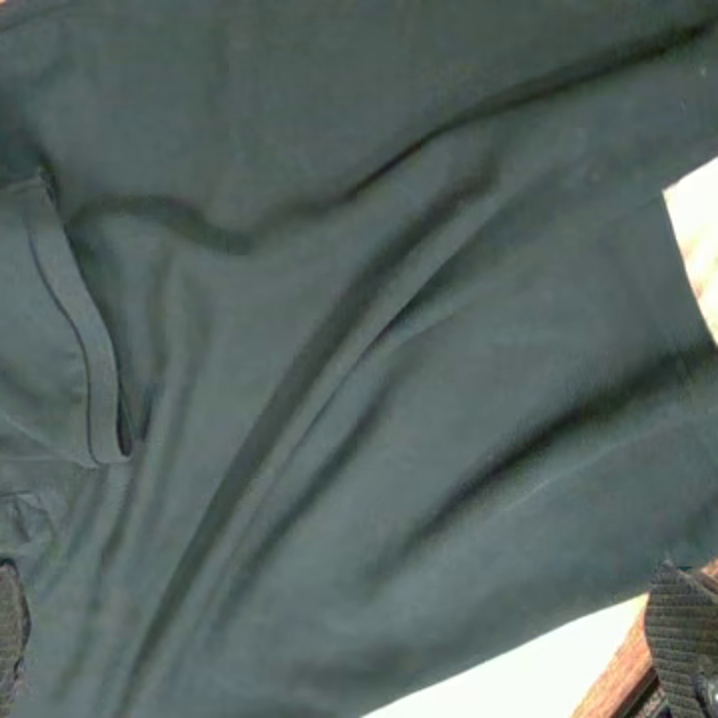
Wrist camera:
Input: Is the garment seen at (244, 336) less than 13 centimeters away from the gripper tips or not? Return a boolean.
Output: False
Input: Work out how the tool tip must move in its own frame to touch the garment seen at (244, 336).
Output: 5.2 centimeters to the left, 4.7 centimeters down, 21.1 centimeters forward
